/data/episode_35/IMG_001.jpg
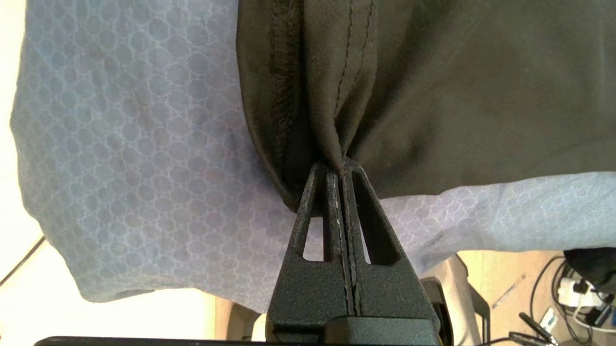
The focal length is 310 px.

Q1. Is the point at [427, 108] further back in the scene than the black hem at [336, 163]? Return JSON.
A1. {"estimate": true}

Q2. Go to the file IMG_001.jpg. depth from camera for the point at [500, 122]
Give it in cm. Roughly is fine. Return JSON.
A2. {"estimate_cm": 15}

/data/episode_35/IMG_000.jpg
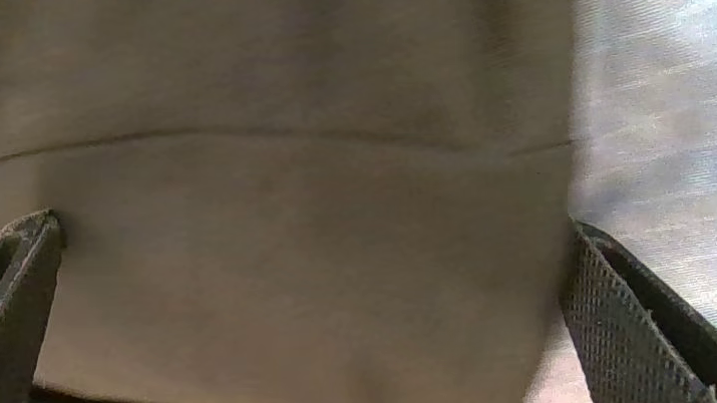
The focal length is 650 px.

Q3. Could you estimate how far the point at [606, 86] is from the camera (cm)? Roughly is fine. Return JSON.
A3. {"estimate_cm": 11}

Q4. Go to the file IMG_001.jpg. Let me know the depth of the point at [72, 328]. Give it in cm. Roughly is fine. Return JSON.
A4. {"estimate_cm": 58}

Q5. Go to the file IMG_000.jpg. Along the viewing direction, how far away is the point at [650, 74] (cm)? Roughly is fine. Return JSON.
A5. {"estimate_cm": 11}

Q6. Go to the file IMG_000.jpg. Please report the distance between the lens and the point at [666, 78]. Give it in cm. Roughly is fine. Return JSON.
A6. {"estimate_cm": 10}

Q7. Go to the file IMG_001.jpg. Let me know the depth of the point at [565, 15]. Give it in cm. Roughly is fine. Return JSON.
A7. {"estimate_cm": 14}

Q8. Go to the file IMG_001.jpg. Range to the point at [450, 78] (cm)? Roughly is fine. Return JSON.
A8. {"estimate_cm": 14}

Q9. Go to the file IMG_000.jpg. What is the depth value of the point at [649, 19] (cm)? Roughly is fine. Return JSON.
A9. {"estimate_cm": 10}

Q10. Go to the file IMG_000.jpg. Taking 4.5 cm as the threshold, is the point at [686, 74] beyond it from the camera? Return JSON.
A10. {"estimate": true}

